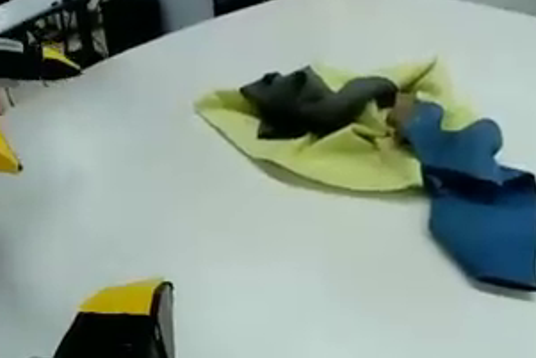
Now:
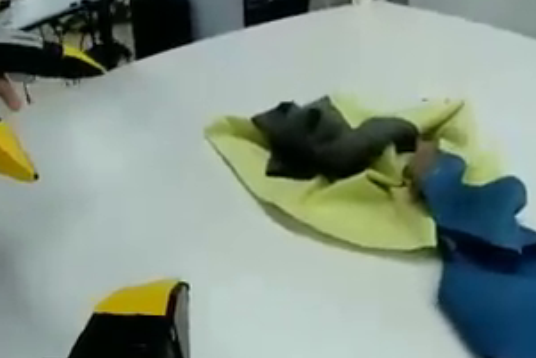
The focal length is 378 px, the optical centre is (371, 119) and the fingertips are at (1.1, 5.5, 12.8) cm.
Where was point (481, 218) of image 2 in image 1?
[462, 157]
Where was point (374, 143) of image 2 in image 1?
[356, 101]
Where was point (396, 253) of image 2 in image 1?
[385, 193]
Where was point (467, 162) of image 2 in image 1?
[444, 109]
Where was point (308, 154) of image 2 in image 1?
[297, 114]
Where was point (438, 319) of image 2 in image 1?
[430, 247]
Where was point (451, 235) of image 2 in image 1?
[436, 174]
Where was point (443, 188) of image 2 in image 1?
[424, 134]
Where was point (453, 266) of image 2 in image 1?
[440, 200]
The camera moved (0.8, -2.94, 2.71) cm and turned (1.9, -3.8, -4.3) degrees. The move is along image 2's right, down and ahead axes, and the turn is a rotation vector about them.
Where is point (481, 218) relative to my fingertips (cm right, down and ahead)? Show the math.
Match in image 1: (462, 157)
Lens distortion: too large to triangulate
Depth by eye ≈ 27.6 cm
Right of the camera ≈ 8.5 cm
Down from the camera ≈ 7.6 cm
Offset = (right, down, depth) - fingertips = (8.5, 7.6, 27.6) - (1.1, 5.5, 12.8) = (7.4, 2.1, 14.8) cm
Would closing now pinch that exact spot? no
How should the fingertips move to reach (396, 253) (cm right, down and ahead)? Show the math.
Match in image 1: (385, 193)
Lens distortion: too large to triangulate
Depth by eye ≈ 28.3 cm
Right of the camera ≈ 1.9 cm
Down from the camera ≈ 10.6 cm
Offset = (right, down, depth) - fingertips = (1.9, 10.6, 28.3) - (1.1, 5.5, 12.8) = (0.8, 5.1, 15.5) cm
Would closing now pinch that exact spot? no
